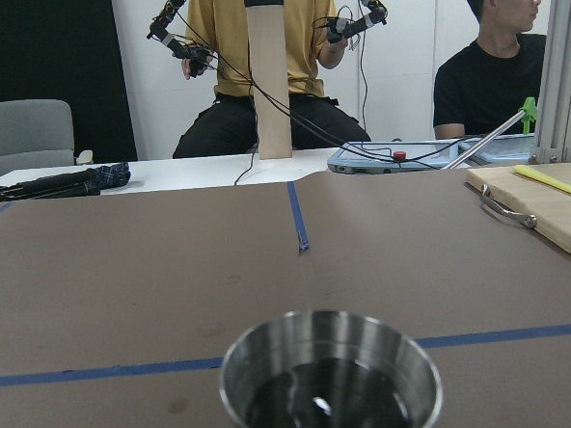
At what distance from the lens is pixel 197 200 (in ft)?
1.990

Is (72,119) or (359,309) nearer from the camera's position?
(359,309)

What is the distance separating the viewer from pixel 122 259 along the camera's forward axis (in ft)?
1.462

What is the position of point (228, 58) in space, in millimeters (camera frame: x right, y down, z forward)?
(-211, -574, 1656)

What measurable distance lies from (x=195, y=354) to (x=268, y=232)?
0.673 ft

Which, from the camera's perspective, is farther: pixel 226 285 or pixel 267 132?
pixel 267 132

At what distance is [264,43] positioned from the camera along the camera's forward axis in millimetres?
1166

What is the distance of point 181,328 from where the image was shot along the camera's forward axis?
0.327 m

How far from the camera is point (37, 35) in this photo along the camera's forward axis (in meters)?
2.139

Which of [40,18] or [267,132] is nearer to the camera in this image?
[267,132]

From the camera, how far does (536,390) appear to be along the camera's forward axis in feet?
0.804

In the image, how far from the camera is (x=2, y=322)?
0.351 metres

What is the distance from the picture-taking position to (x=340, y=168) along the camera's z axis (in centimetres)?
106.2

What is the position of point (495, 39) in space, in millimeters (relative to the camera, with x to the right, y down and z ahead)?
(695, -581, 1470)

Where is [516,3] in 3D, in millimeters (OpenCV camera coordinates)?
(720, -657, 1378)

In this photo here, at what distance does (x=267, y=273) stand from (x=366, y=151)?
0.777 m

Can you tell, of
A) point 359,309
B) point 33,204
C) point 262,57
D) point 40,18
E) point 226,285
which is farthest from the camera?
point 40,18

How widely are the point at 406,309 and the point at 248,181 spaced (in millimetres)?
761

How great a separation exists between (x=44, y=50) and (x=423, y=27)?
6.317 ft

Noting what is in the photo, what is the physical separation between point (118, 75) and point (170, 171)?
129.3cm

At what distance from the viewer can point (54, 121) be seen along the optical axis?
2.196 meters

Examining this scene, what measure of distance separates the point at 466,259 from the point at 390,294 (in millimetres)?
95

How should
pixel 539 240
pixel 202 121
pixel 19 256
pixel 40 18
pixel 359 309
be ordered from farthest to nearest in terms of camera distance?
1. pixel 40 18
2. pixel 202 121
3. pixel 19 256
4. pixel 539 240
5. pixel 359 309
